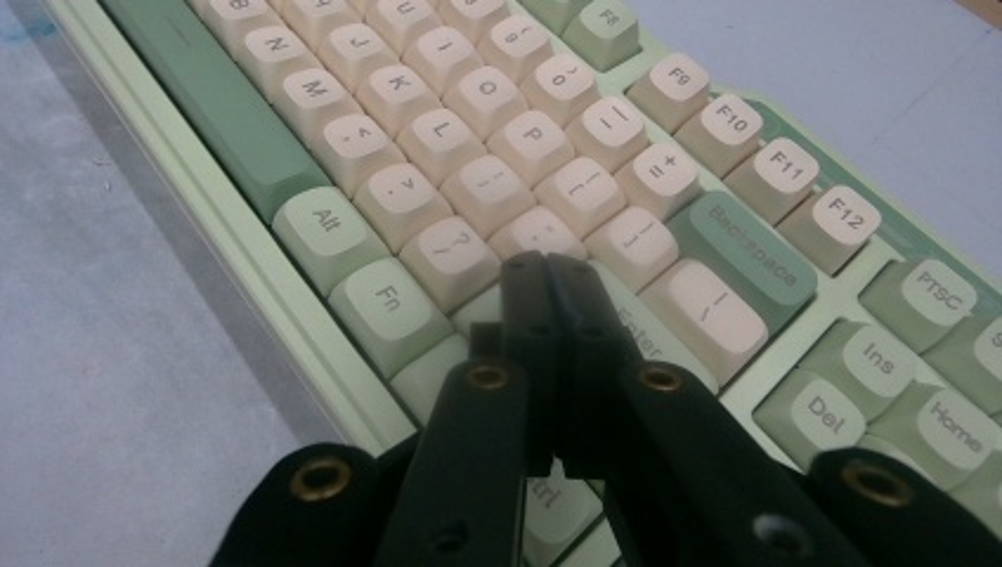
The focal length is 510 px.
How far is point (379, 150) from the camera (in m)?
0.123
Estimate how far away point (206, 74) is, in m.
0.127
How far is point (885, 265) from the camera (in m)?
0.133
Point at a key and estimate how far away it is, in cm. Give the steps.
Position in the image: (695, 303)
Edge pixels: (669, 272), (749, 359)
Apparent span = sqrt((749 - 669)^2 + (359 - 272)^2) = 118 px
Real span: about 2.6 cm
Distance from the camera = focal length * real span / apparent span = 510 * 2.6 / 118 = 11.2 cm
